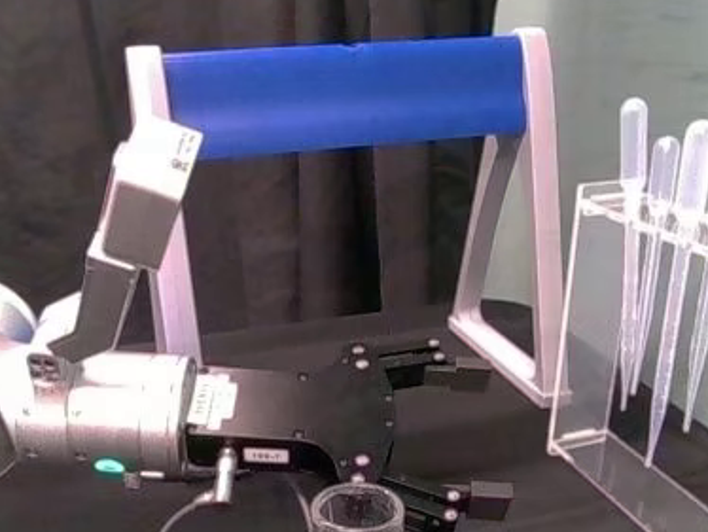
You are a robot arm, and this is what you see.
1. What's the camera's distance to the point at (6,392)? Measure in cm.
31.9 centimeters, roughly.
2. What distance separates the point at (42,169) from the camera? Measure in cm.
Looks like 114.2 centimeters.
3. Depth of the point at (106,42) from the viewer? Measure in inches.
Its depth is about 43.1 inches.
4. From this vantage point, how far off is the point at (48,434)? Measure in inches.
It's about 12.6 inches away.
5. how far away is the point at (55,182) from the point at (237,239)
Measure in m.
0.316 meters
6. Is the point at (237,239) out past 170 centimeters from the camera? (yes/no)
no
